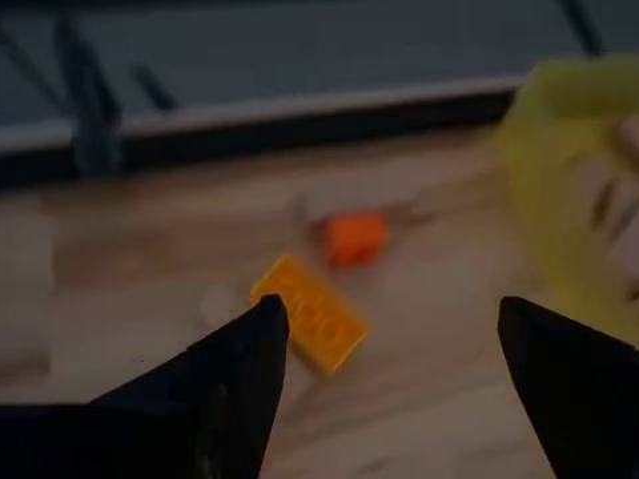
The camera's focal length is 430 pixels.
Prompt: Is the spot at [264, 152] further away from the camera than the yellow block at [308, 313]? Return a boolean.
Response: true

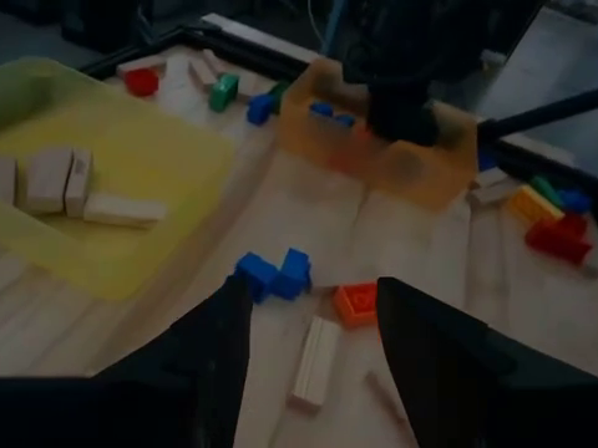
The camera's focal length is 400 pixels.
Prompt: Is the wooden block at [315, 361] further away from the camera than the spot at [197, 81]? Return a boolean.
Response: false

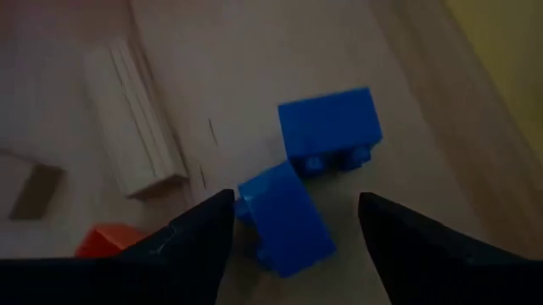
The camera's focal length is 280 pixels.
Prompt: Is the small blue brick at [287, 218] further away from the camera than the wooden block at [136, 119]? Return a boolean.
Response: false

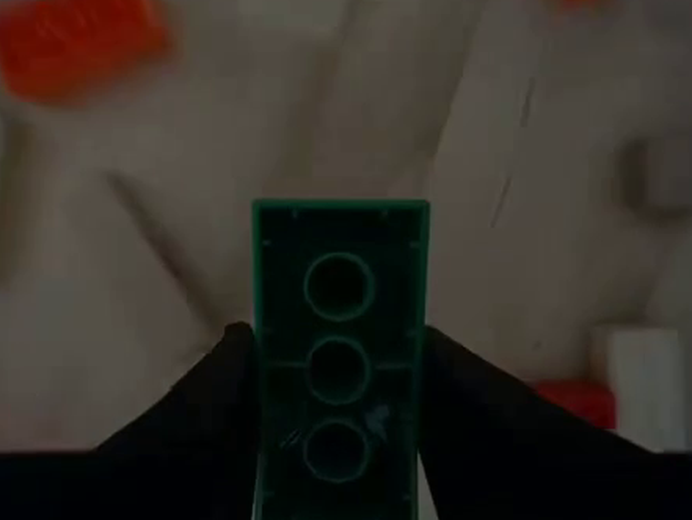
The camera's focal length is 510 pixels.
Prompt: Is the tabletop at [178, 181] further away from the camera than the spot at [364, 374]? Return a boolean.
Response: true

